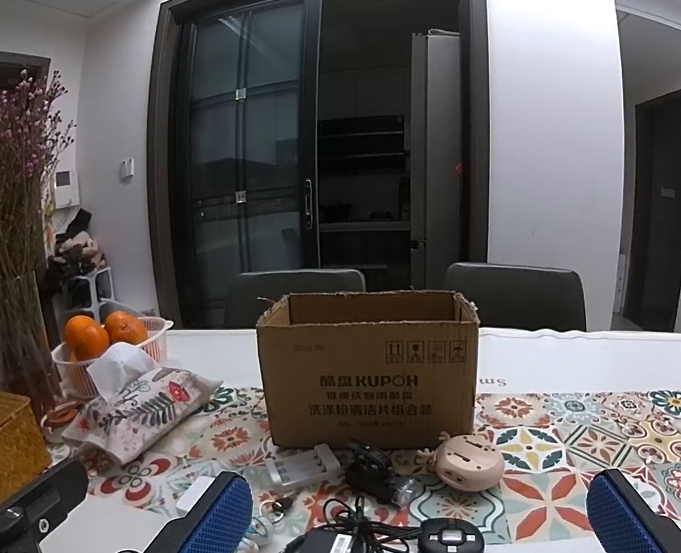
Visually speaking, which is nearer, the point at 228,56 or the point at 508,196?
the point at 508,196

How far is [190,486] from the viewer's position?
377 mm

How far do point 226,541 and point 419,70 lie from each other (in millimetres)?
1960

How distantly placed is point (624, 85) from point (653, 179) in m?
1.021

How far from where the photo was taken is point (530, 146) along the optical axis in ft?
4.726

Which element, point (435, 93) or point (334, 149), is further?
point (334, 149)

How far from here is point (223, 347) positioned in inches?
31.61

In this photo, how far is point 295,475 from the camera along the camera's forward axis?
1.241 feet

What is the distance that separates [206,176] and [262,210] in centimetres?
35.3

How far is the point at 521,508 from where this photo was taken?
299 mm

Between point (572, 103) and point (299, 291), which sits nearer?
point (299, 291)

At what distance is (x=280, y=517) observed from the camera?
1.065 ft

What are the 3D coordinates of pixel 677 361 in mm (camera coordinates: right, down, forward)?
(637, 133, 567)

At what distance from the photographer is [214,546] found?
83 millimetres

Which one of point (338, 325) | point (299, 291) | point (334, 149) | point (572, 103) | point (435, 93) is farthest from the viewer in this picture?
point (334, 149)

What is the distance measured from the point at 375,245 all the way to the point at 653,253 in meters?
2.502

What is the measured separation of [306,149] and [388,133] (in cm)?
195.9

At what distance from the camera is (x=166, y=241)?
1.901 metres

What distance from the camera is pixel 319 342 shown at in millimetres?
398

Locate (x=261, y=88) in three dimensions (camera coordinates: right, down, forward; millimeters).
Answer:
(-397, -886, 1740)

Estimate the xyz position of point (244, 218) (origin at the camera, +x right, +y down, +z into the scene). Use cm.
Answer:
(-45.3, -27.9, 187.1)

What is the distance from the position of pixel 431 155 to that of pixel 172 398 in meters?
1.573

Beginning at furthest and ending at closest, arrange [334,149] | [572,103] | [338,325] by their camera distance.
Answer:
[334,149] → [572,103] → [338,325]
